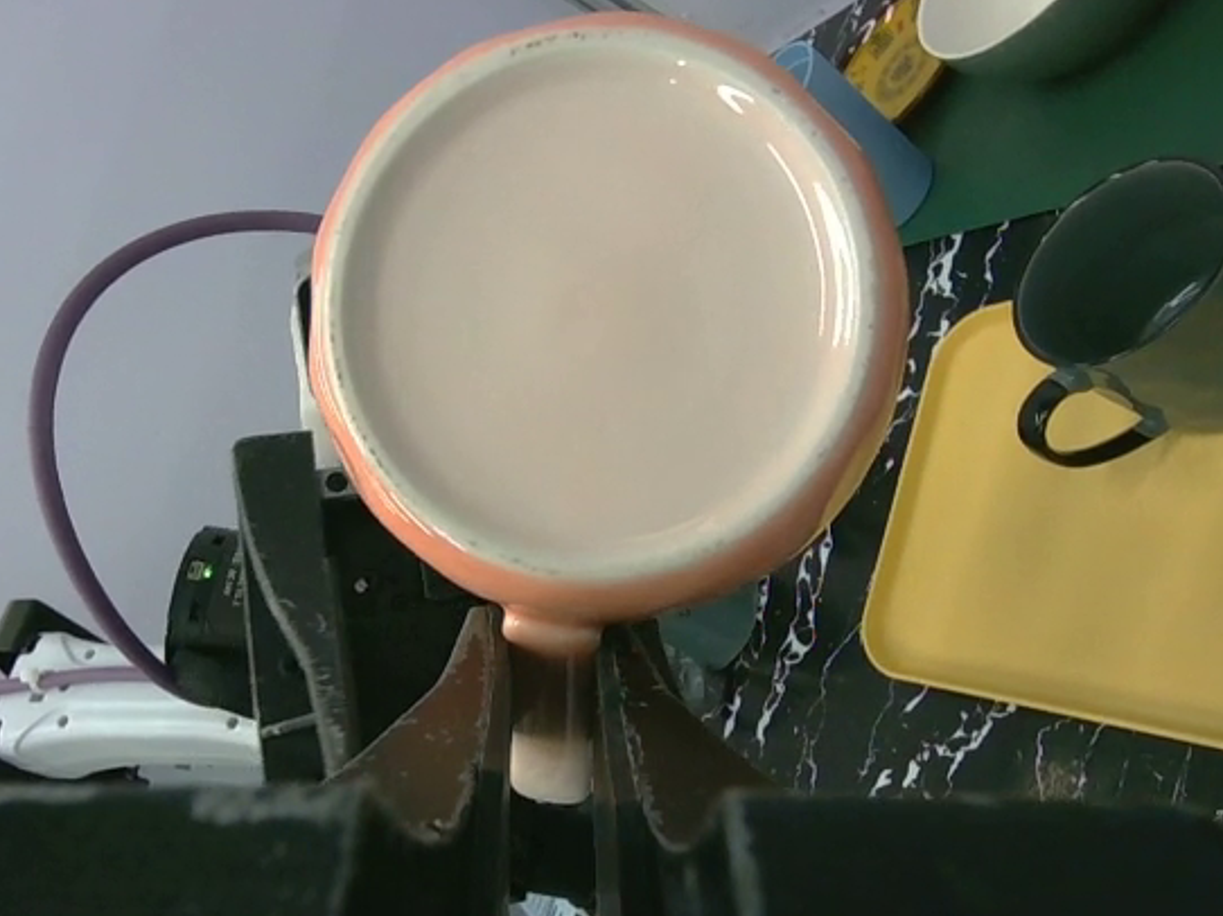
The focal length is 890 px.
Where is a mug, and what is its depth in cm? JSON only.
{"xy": [1142, 312], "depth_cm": 40.4}
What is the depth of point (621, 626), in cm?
12.8
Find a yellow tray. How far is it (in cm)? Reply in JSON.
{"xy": [1109, 594], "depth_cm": 39.5}
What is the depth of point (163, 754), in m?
0.41
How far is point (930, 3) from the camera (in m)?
0.56
